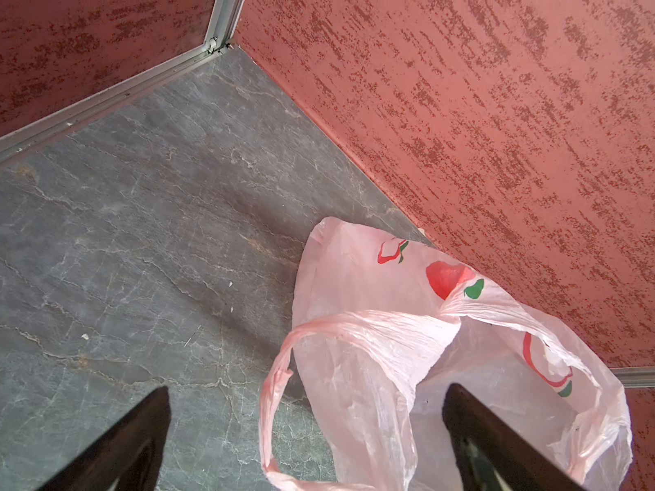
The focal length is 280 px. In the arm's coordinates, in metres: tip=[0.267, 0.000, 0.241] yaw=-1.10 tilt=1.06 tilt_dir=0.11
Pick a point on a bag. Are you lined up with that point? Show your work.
Bag: at (404, 323)
Spot straight below the gripper: (175, 404)
Gap right in the image: about 0.105 m
Gap up in the image: about 0.046 m
Image right, in the arm's axes = (cos(yaw), sin(yaw)) = (cos(-1.10), sin(-1.10)) = (0.454, -0.891)
Image up, in the arm's axes = (-sin(yaw), cos(yaw)) = (0.891, 0.454)
Move = gap right * image right + gap up * image up = 0.105 * (0.454, -0.891) + 0.046 * (0.891, 0.454) = (0.089, -0.073) m
New position = tip + move = (0.267, 0.000) + (0.089, -0.073) = (0.356, -0.073) m
Distance to move = sqrt(0.089^2 + (-0.073)^2) = 0.115 m
Lined up (within 0.02 m)? 0.115 >= 0.02, so no
